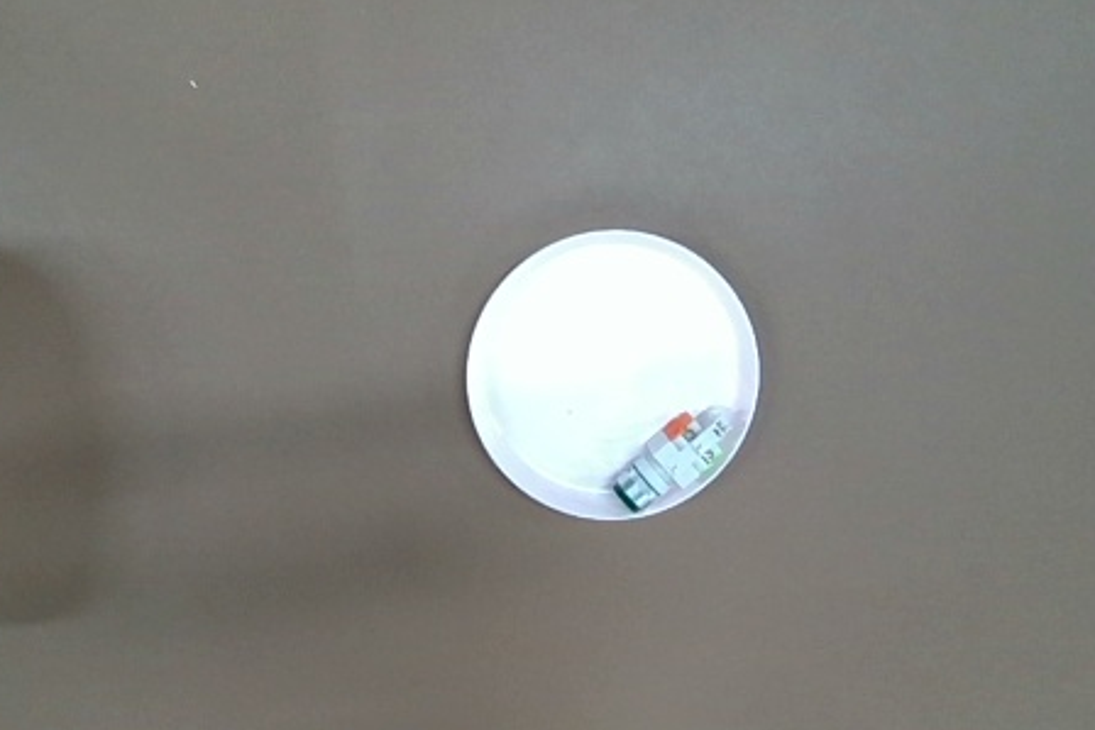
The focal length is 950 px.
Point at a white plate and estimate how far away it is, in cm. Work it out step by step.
Position in the image: (563, 357)
Edges: (509, 479), (717, 272)
Size in pixels = √((717 − 509)² + (479 − 272)²) = 293 px
Actual size ≈ 18.6 cm
Depth = focal length × actual size ÷ size in pixels = 950 × 18.6 ÷ 293 = 60.3 cm
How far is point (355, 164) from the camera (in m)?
0.59
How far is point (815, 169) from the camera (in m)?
0.59
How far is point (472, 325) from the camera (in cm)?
61.1
